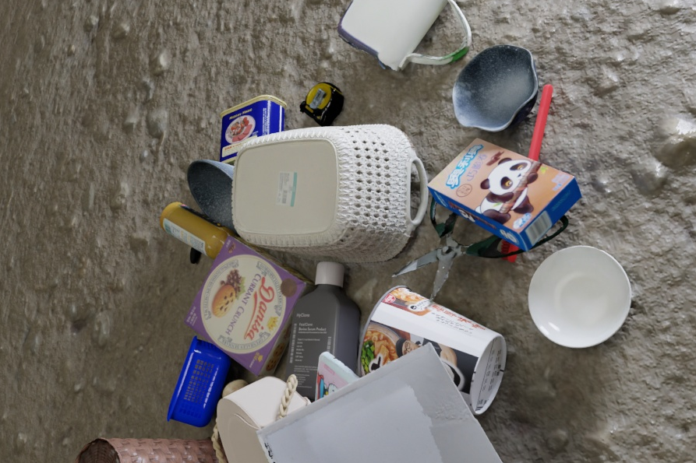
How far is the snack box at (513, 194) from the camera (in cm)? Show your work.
Edge pixels: (451, 160), (559, 219)
Actual size ≈ 13.5 cm
Size in pixels = √((559 − 451)² + (219 − 160)²) = 123 px
Focal length ≈ 720 px
Distance from the camera = focal length × actual size / size in pixels = 720 × 13.5 / 123 = 79.0 cm
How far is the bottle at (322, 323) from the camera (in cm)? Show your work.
Edge pixels: (329, 261), (312, 401)
Actual size ≈ 18.2 cm
Size in pixels = √((329 − 312)² + (401 − 261)²) = 141 px
Distance from the camera = focal length × actual size / size in pixels = 720 × 18.2 / 141 = 92.9 cm
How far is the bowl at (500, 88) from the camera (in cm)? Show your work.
Edge pixels: (496, 45), (496, 131)
Actual size ≈ 10.3 cm
Size in pixels = 131 − 45 = 86 px
Distance from the camera = focal length × actual size / size in pixels = 720 × 10.3 / 86 = 86.2 cm
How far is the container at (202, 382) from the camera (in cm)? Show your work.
Edge pixels: (214, 345), (186, 424)
Actual size ≈ 11.9 cm
Size in pixels = √((214 − 186)² + (424 − 345)²) = 84 px
Distance from the camera = focal length × actual size / size in pixels = 720 × 11.9 / 84 = 102.0 cm
